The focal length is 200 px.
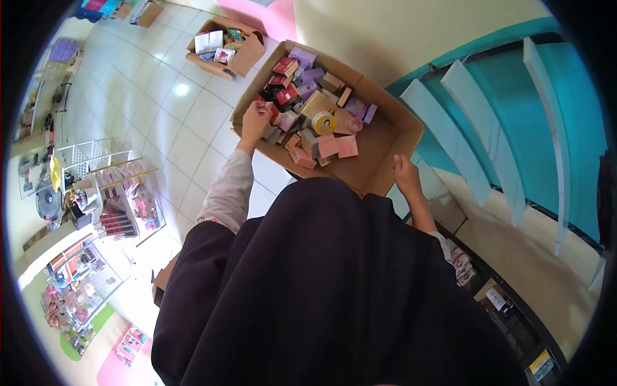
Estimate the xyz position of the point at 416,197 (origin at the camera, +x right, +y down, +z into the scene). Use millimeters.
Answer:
(231, -5, 384)

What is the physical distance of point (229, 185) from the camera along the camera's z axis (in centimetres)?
35.3

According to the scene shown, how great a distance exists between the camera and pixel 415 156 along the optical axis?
1.22m

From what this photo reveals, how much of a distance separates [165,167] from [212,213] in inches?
52.46

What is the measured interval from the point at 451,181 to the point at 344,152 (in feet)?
3.52

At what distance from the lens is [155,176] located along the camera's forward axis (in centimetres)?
119.5

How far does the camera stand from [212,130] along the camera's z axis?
3.774 ft

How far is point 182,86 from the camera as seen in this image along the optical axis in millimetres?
1013

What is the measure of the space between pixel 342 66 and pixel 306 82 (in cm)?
13.5

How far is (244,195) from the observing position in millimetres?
379

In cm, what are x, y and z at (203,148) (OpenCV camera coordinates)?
(-73.9, -35.3, 119.7)

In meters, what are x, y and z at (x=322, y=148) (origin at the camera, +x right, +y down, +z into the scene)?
(0.049, -0.191, 0.722)

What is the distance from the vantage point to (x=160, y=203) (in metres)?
1.21

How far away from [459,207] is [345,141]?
4.063ft

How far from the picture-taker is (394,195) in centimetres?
59.0

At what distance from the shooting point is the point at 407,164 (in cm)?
41.8

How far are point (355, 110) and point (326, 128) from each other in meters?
0.14
